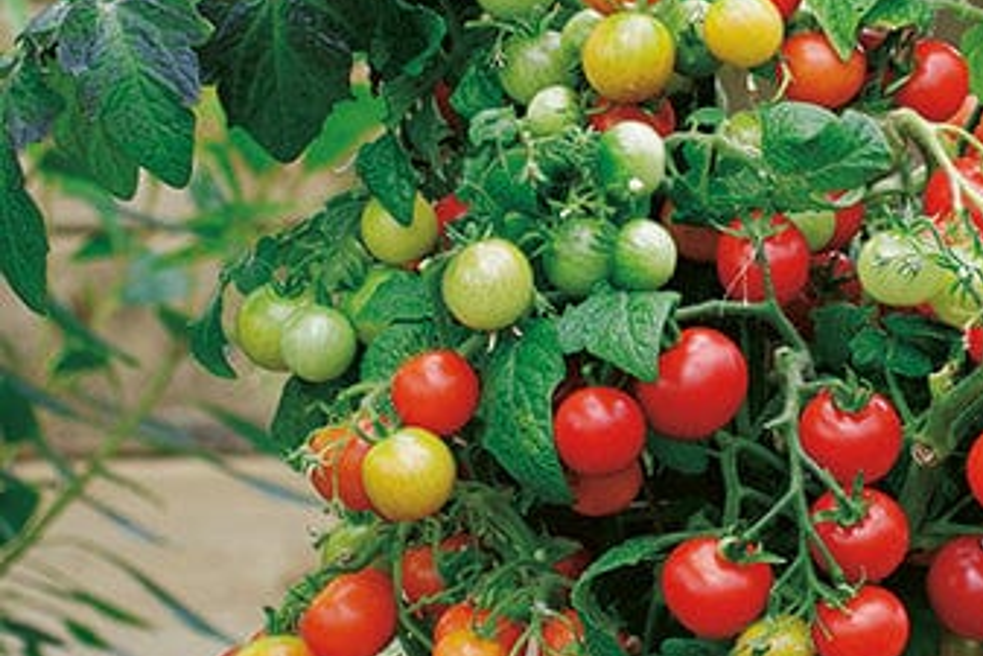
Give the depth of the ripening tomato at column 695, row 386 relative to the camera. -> 106.3 cm
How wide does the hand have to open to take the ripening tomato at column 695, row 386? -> 2.9 cm
